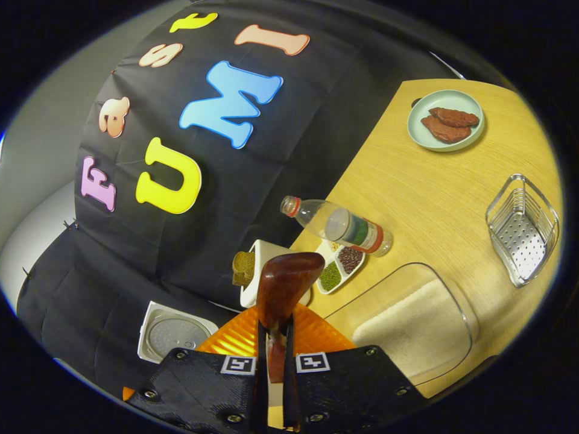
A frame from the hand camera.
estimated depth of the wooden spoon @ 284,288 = 3.4 inches.
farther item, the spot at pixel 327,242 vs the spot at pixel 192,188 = The spot at pixel 192,188.
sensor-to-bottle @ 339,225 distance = 12.1 inches.
